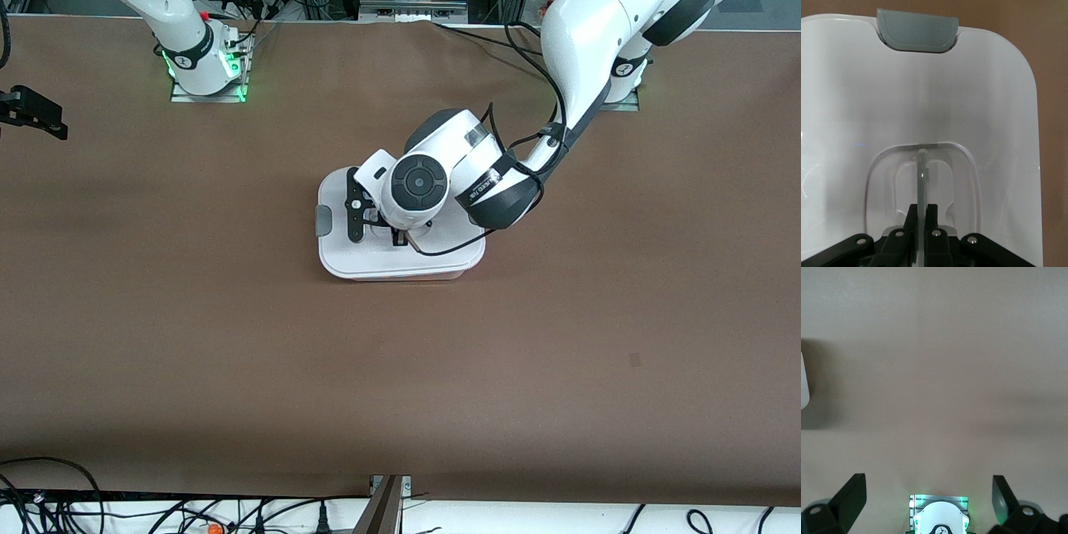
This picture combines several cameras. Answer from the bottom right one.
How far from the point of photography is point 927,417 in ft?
2.084

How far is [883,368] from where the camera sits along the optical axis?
1.970 feet

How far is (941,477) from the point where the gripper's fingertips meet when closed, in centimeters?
56.3

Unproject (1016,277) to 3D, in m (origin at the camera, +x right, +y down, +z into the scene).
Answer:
(0.203, -0.301, 0.515)

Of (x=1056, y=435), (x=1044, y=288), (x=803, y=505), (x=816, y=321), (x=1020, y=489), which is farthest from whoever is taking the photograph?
(x=803, y=505)

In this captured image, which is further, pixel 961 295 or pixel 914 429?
pixel 914 429

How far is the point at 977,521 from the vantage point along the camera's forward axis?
29.04 inches

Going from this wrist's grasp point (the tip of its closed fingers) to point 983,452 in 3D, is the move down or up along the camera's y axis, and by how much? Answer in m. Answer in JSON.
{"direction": "down", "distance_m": 0.103}

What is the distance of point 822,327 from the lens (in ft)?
1.899

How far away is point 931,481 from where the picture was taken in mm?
701

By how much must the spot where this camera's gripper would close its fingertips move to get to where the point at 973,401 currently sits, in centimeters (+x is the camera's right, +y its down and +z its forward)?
(11.3, -5.8, 44.9)

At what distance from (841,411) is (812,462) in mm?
210

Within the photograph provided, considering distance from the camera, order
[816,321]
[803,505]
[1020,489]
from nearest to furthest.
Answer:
[816,321]
[1020,489]
[803,505]

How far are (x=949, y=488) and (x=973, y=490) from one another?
79 millimetres

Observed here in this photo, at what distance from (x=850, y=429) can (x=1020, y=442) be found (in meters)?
0.518

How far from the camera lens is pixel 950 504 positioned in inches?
27.47

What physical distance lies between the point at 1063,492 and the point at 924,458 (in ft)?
1.560

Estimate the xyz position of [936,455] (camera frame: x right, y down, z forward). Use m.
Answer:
(0.008, 0.173, 0.671)

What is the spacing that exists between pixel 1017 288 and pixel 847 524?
23.15 inches

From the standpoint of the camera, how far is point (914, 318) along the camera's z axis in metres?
0.558

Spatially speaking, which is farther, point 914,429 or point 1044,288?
point 914,429

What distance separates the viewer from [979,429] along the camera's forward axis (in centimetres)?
63.7

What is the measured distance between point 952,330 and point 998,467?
440 millimetres

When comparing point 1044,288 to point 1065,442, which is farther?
point 1065,442

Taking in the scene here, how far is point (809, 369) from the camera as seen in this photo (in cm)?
61.4

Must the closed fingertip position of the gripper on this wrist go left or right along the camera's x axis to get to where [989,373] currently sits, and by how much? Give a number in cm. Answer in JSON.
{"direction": "right", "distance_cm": 15.3}

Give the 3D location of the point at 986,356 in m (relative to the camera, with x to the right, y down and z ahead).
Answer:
(0.142, -0.118, 0.575)
